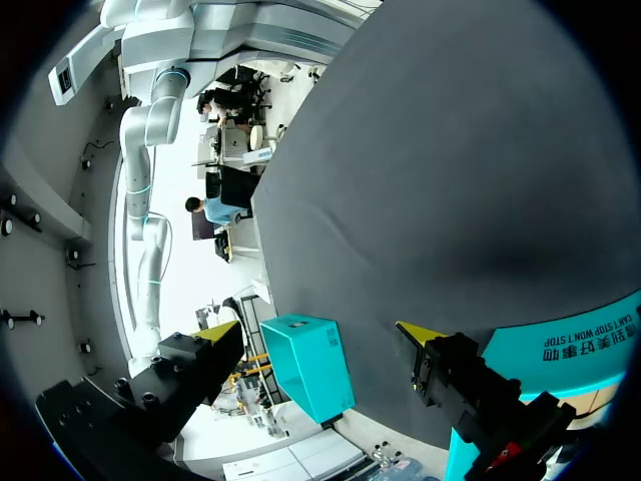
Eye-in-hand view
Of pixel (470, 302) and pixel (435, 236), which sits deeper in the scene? pixel (435, 236)
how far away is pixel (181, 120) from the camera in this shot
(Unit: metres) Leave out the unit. 3.034
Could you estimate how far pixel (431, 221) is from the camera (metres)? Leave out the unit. 0.288
